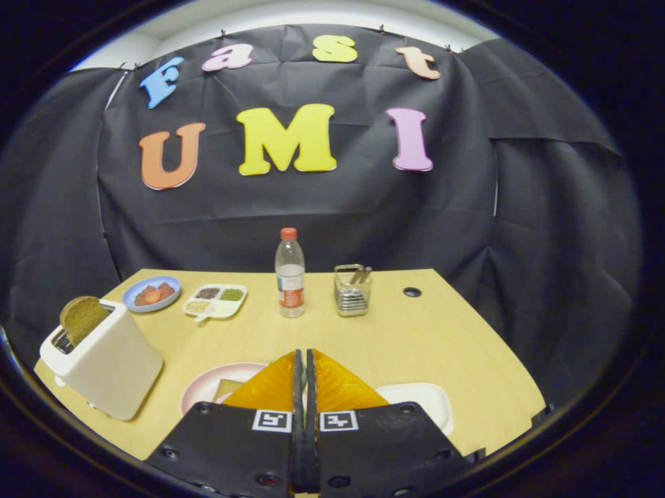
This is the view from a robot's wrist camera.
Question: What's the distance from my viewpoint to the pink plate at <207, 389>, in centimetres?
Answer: That's 24.5 centimetres.

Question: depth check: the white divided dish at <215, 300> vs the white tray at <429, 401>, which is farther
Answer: The white divided dish sits farther back.

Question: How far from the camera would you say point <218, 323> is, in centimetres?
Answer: 45.0 centimetres from the camera.

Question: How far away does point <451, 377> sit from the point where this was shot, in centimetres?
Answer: Depth: 29.5 centimetres.

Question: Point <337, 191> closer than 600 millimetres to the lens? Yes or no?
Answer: No

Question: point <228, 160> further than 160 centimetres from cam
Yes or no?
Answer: No

